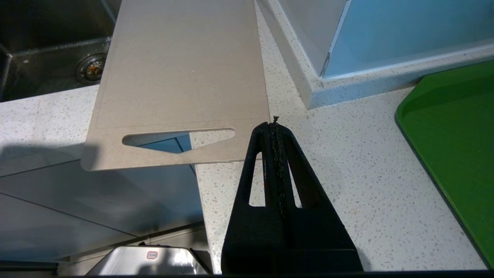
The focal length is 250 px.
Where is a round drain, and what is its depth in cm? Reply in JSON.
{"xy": [91, 65], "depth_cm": 69.1}
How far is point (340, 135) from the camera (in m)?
0.337
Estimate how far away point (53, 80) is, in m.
0.666
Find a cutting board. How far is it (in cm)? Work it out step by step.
Position in the image: (182, 85)
Edge pixels: (100, 85), (264, 82)
Size in pixels = √((264 − 100)² + (85 − 82)²) = 164 px
Physical size ≈ 25.2 cm
Depth = focal length × physical size / size in pixels = 250 × 25.2 / 164 = 38.4 cm
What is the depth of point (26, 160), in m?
0.348
